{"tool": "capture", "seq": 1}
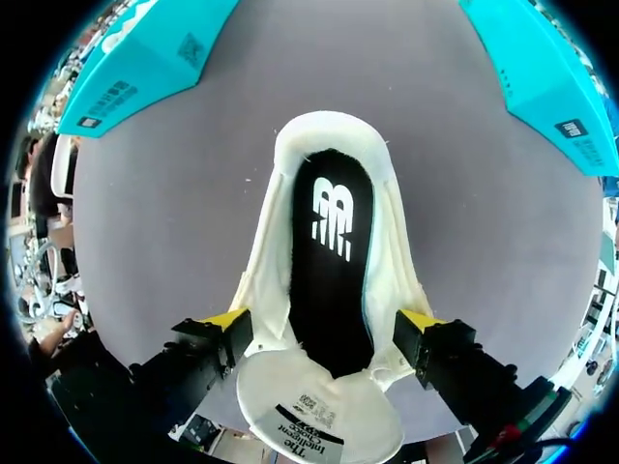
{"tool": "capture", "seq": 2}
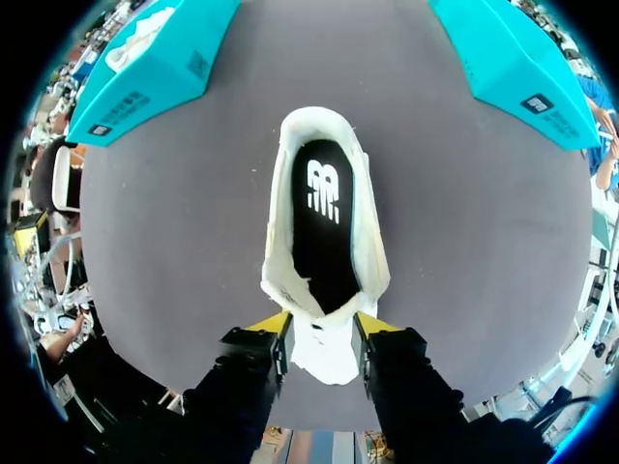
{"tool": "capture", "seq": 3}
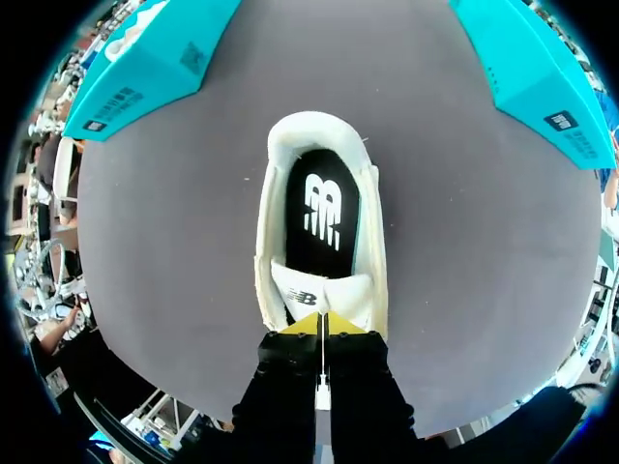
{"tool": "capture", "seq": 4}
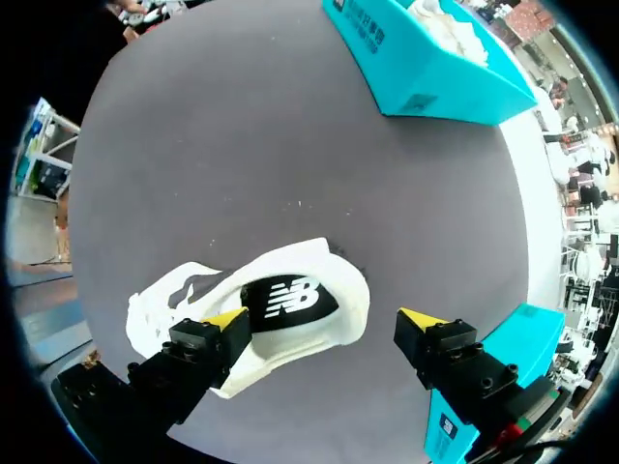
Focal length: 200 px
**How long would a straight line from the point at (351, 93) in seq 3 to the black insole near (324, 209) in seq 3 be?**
0.139 m

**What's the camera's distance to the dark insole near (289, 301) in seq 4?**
0.178 m

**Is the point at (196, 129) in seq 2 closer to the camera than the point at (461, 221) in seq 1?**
no

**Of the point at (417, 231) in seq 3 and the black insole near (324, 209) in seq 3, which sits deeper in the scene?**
the point at (417, 231) in seq 3

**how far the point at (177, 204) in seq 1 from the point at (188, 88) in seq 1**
0.161 m

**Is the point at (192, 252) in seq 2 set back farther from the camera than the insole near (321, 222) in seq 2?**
yes

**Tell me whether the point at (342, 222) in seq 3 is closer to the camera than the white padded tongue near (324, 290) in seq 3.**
no

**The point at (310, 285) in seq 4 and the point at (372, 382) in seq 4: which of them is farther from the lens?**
the point at (372, 382) in seq 4

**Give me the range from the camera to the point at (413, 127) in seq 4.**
0.241 m

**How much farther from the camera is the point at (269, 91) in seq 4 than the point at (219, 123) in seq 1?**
0.038 m

